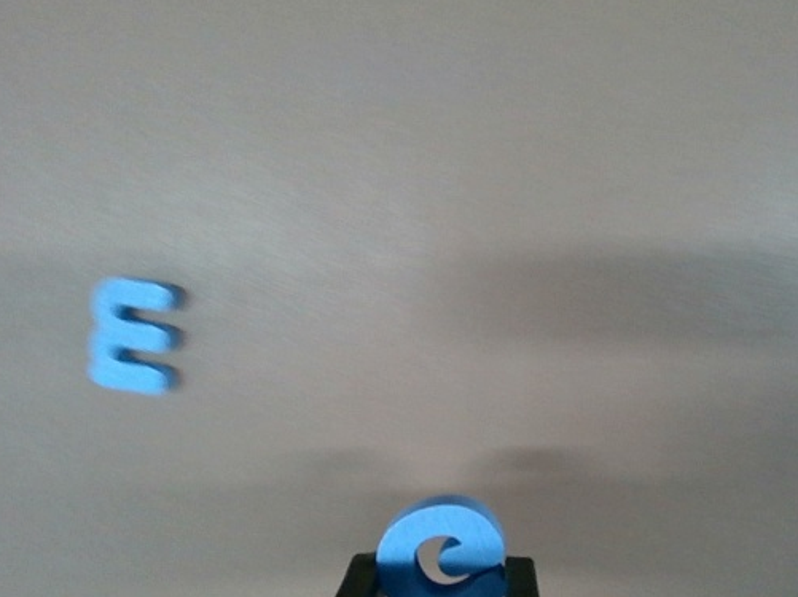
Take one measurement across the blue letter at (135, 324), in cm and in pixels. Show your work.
Actual size ~ 3.7 cm
Edges: (130, 391), (139, 281)
Size in the image = sqrt((139 - 130)**2 + (391 - 281)**2) = 110 px
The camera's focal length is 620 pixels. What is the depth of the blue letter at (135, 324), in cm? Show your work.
Depth = focal length * actual size / size in the image = 620 * 3.7 / 110 = 20.9 cm
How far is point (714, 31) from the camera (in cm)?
19.3
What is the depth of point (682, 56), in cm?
19.4
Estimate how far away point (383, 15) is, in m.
0.193
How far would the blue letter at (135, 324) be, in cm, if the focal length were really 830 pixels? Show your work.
Depth = focal length * actual size / size in the image = 830 * 3.7 / 110 = 27.9 cm
